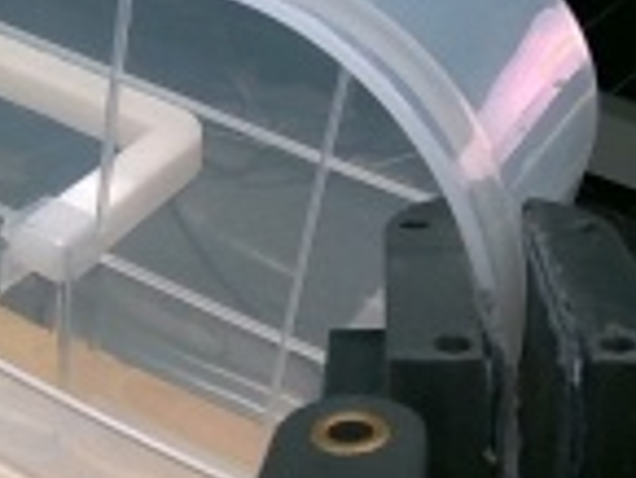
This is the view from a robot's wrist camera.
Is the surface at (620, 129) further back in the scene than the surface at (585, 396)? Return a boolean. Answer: True
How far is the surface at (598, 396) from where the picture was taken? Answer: 7.7 centimetres
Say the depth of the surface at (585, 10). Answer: 171.9 centimetres
